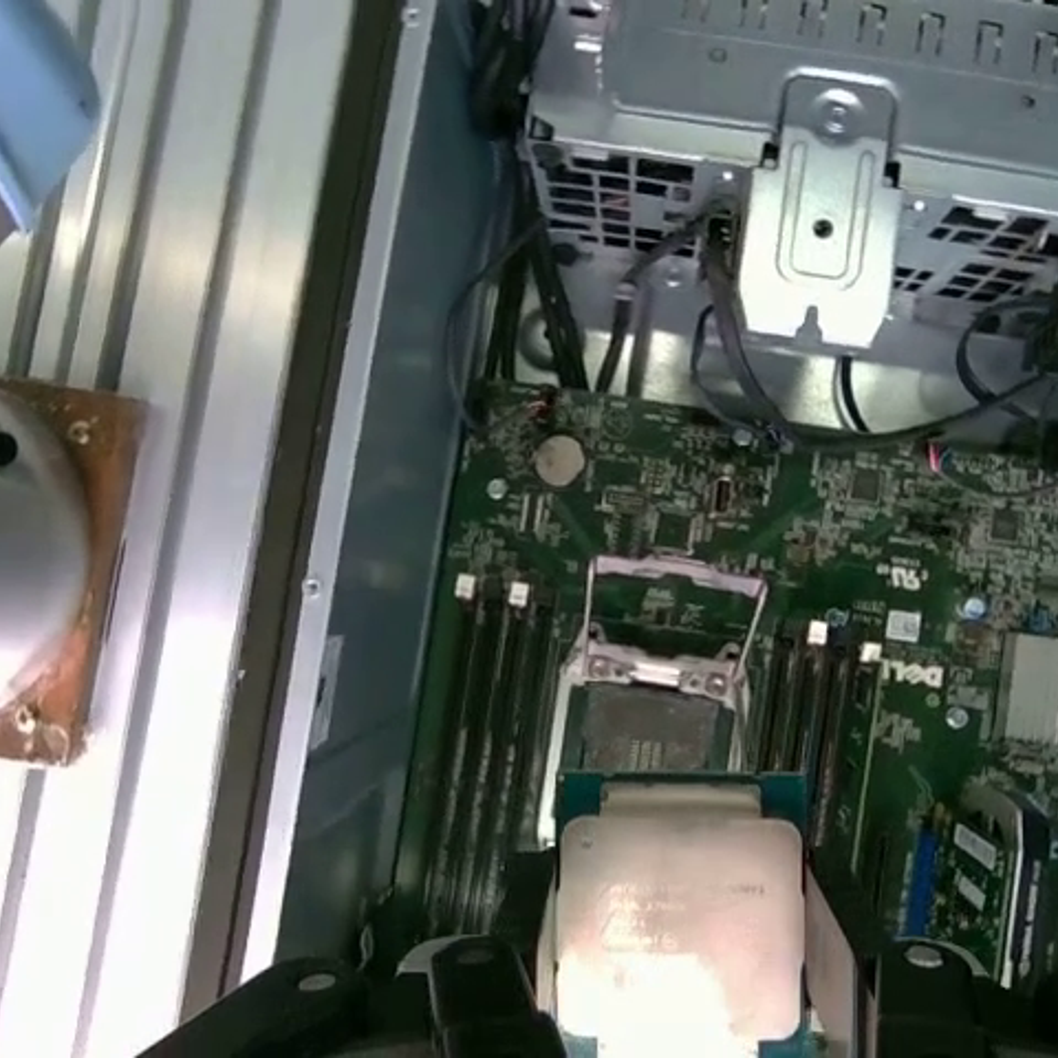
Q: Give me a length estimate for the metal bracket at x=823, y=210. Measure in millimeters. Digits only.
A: 85
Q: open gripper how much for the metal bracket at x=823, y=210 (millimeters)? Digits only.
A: 47
